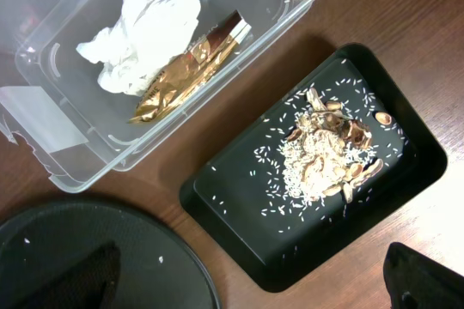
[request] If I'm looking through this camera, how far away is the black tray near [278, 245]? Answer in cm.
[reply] 38.2 centimeters, roughly.
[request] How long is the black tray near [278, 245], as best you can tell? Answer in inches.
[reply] Around 11.1 inches long.
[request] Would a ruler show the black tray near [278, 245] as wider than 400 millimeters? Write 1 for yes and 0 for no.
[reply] 0
